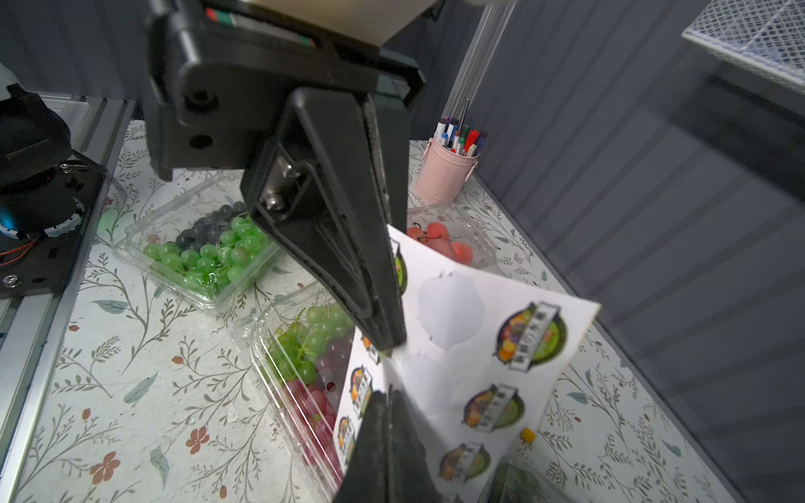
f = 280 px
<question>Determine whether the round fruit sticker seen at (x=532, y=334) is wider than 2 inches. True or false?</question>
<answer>false</answer>
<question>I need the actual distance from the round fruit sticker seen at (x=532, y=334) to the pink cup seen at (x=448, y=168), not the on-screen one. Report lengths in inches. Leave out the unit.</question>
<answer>19.1</answer>
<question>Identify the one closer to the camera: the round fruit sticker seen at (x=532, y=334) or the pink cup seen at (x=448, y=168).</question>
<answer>round fruit sticker</answer>
